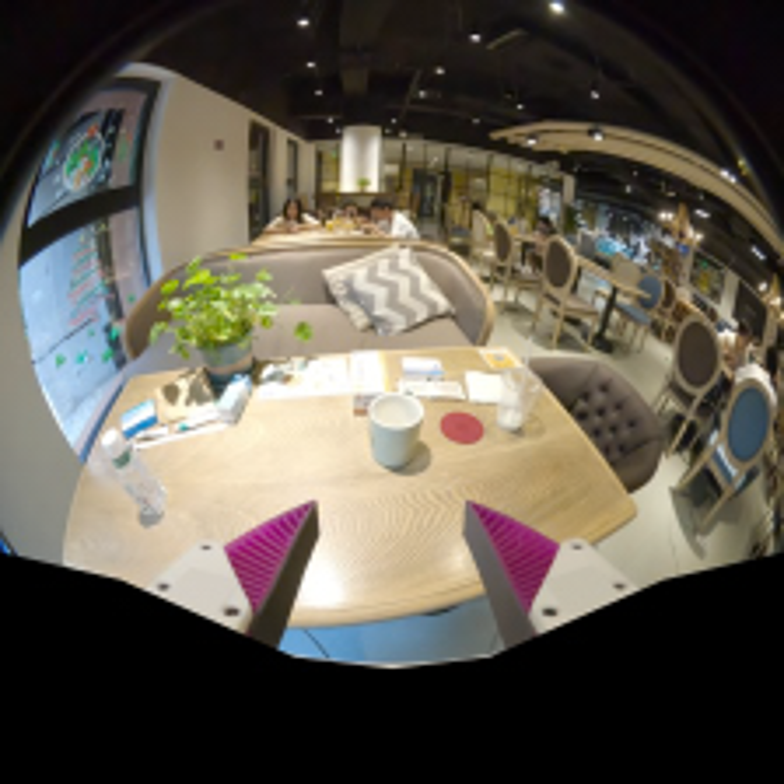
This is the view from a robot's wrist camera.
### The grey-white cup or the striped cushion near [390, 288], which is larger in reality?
The striped cushion

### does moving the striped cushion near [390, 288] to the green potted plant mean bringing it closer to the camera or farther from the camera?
Closer

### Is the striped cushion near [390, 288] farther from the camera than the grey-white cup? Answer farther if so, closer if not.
Farther

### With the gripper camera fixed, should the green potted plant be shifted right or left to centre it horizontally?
Right

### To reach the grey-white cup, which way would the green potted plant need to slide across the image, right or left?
Right

